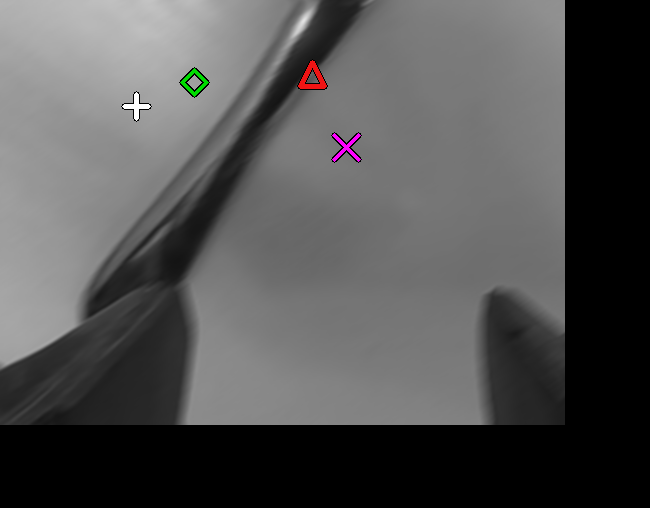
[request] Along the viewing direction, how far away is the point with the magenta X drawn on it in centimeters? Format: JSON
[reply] {"value_cm": 16.6}
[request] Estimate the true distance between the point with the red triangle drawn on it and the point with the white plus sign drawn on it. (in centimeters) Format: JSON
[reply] {"value_cm": 3.6}
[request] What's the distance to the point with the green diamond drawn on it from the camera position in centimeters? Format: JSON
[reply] {"value_cm": 16.4}
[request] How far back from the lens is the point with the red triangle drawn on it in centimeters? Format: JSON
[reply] {"value_cm": 16.0}
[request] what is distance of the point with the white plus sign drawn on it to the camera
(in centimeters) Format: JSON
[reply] {"value_cm": 16.8}
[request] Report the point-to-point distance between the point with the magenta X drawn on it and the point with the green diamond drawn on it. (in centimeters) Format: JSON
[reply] {"value_cm": 3.2}
